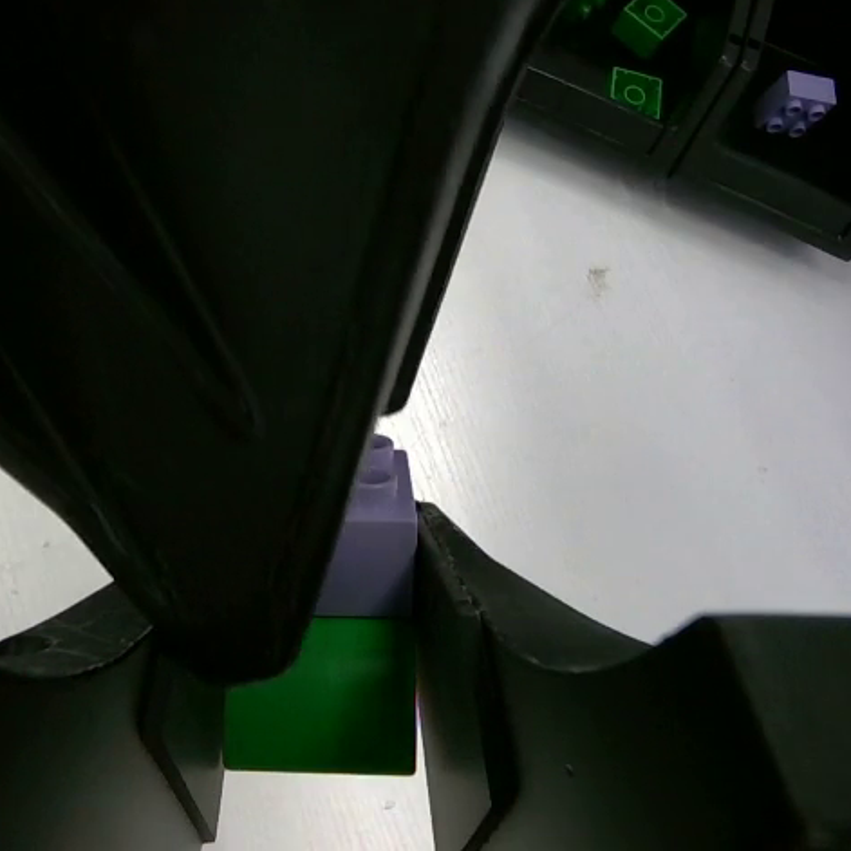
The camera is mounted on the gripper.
Input: Hey, how wide's the green lego near x=336, y=714?
Output: 31 millimetres
Input: Estimate the distance from the camera to the green lego near x=336, y=714.
Output: 118 millimetres
Input: The purple lego near x=369, y=575 and the green brick near x=638, y=91: which of them is farther from the lens?
Output: The green brick
